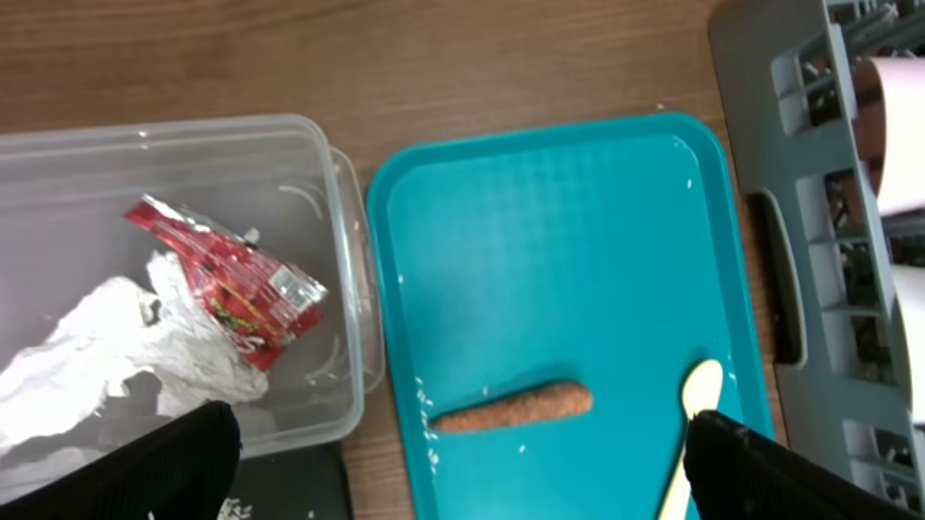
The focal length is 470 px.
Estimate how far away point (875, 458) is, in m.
0.343
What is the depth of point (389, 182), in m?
0.369
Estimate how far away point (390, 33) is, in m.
0.379
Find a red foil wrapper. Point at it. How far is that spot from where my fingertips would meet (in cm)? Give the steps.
Where the fingertips would meet: at (461, 428), depth ~ 9.5 cm
Red foil wrapper: at (237, 295), depth ~ 32.0 cm
Forward = object depth - fingertip depth = 32.0 - 9.5 = 22.5 cm
Right of the fingertips ~ -15.6 cm
Down from the fingertips ~ -1.1 cm
Total distance = sqrt(forward**2 + right**2 + down**2) = sqrt(22.5**2 + (-15.6)**2 + (-1.1)**2) = 27.4 cm
